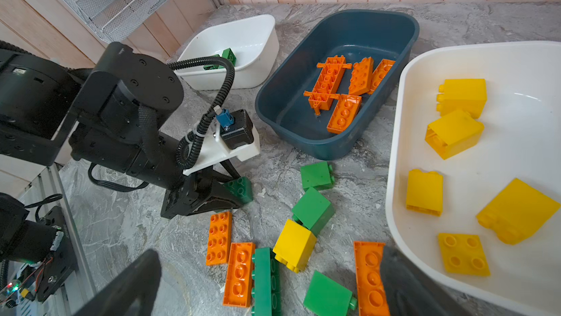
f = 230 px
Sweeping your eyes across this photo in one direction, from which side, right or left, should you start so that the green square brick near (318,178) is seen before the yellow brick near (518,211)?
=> left
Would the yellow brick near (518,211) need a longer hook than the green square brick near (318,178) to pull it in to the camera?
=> no
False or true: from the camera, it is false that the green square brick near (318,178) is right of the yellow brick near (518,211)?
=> true
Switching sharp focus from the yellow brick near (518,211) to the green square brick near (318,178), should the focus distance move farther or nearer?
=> farther
